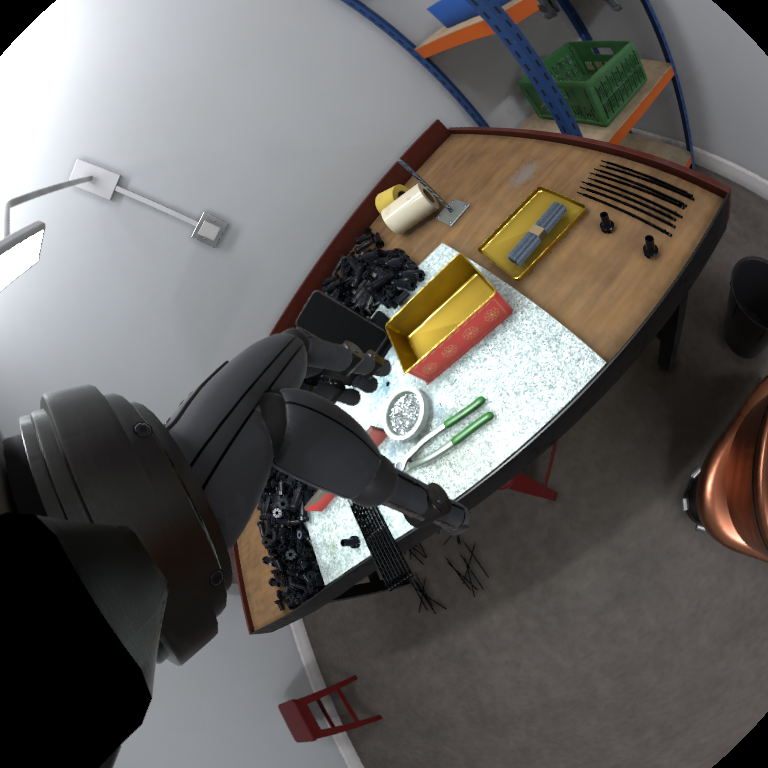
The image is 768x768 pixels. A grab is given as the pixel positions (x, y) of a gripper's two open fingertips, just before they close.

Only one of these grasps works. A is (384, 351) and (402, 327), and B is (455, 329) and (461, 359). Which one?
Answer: B

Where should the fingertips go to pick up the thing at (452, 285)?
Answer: [[397, 369], [418, 343]]

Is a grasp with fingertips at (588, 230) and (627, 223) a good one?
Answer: Yes

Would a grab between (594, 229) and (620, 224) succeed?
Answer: Yes

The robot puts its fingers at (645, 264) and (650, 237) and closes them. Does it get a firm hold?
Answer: Yes

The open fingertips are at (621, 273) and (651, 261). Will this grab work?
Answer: No

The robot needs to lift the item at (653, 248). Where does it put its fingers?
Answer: [[635, 251], [666, 248]]

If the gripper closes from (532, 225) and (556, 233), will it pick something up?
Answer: Yes

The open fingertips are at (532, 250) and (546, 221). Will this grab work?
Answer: No

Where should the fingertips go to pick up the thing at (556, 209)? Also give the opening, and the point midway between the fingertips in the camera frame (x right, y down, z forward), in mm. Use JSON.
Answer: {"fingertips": [[524, 231], [555, 240]], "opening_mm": 68, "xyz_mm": [259, -247, 419]}

